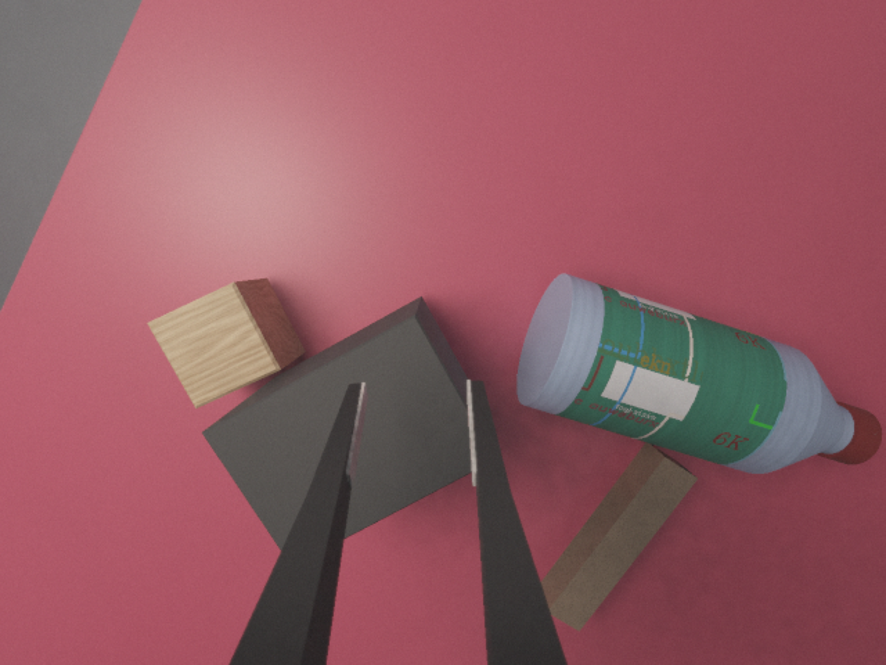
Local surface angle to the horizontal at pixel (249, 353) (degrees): 0 deg
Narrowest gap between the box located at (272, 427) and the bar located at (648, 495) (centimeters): 10.0 centimeters
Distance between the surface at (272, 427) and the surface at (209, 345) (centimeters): 6.4 centimeters
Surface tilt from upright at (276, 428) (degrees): 90 deg
